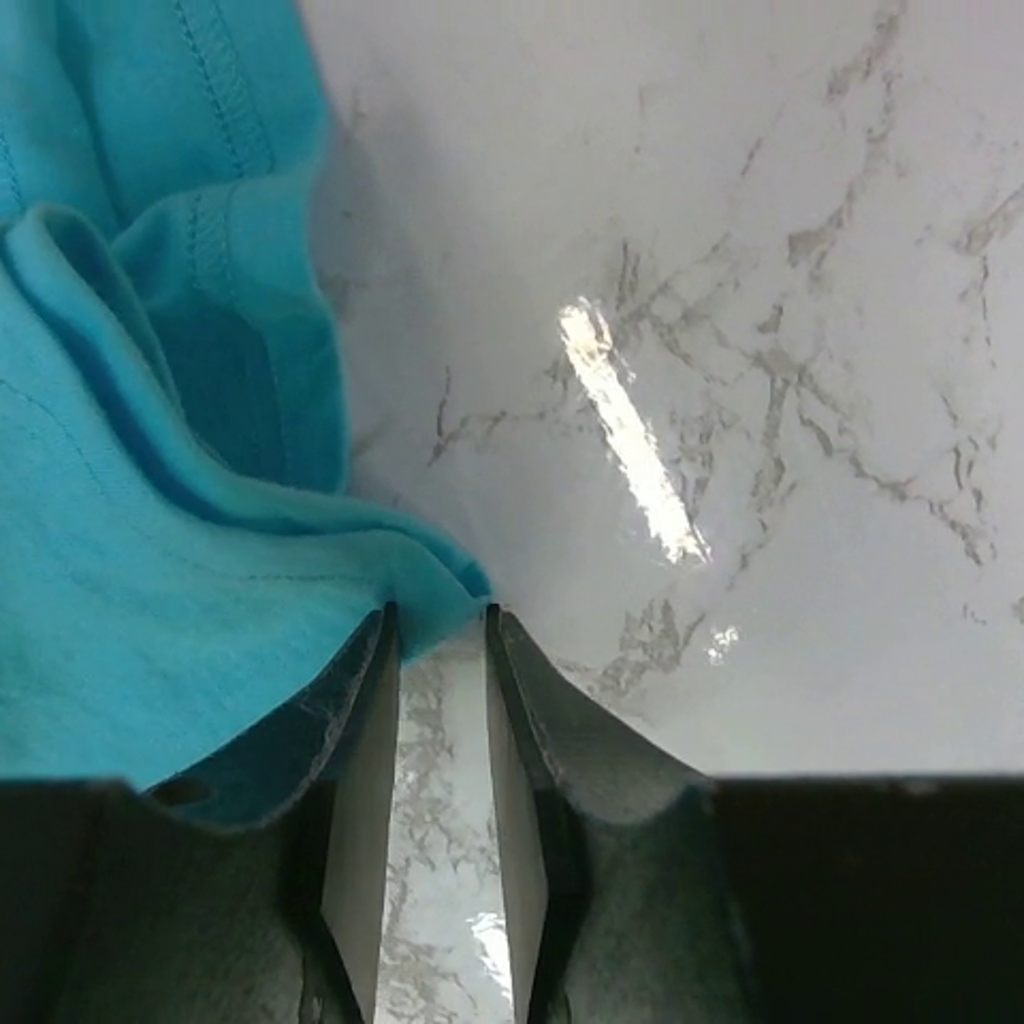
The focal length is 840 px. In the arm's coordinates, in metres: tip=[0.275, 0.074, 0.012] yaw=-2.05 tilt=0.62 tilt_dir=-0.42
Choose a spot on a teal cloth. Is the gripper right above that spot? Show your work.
Teal cloth: pixel (94, 472)
Going straight down, the gripper lands at: (439, 630)
Gap right in the image: about -0.051 m
Gap up in the image: about 0.032 m
Image right, in the arm's axes = (cos(yaw), sin(yaw)) = (cos(-2.05), sin(-2.05)) = (-0.461, -0.887)
Image up, in the arm's axes = (-sin(yaw), cos(yaw)) = (0.887, -0.461)
Move = gap right * image right + gap up * image up = -0.051 * (-0.461, -0.887) + 0.032 * (0.887, -0.461) = (0.052, 0.030) m
Goal = tip + move = (0.275, 0.074) + (0.052, 0.030) = (0.327, 0.104) m
Length of the move = sqrt(0.052^2 + 0.030^2) = 0.060 m
Lined up (within 0.02 m)? 0.060 >= 0.02, so no
